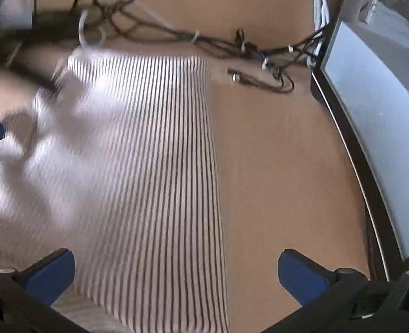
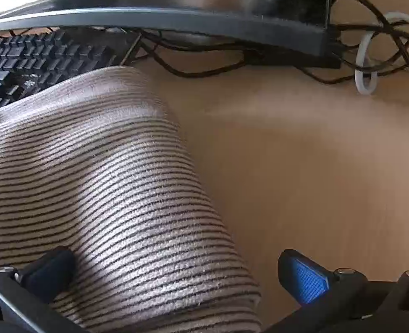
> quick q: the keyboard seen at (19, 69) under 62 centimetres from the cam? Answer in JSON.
{"answer": true}
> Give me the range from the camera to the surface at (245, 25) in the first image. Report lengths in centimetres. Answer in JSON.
{"answer_cm": 47.8}
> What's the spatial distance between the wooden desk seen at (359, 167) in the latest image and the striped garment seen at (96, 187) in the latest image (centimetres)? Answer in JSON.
{"answer_cm": 18.1}
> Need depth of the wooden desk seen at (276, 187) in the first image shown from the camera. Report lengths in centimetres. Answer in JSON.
{"answer_cm": 29.7}
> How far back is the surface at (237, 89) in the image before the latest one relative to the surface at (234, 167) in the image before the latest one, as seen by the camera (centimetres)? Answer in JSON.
{"answer_cm": 10.6}
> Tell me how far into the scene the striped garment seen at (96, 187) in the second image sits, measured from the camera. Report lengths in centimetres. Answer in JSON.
{"answer_cm": 14.0}
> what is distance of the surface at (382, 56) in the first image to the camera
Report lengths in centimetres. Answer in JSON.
{"answer_cm": 29.0}
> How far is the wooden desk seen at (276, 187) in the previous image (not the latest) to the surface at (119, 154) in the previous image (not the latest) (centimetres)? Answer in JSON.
{"answer_cm": 15.2}
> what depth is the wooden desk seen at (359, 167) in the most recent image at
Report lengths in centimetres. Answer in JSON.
{"answer_cm": 21.2}
